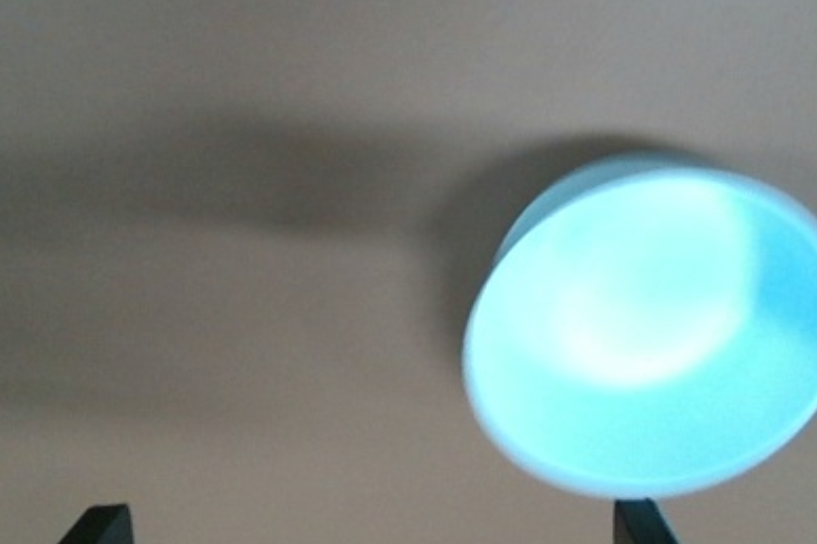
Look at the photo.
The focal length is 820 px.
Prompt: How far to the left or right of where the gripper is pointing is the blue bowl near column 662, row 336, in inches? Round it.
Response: 4 in to the right

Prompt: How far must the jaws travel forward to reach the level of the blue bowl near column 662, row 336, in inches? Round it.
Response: 5 in

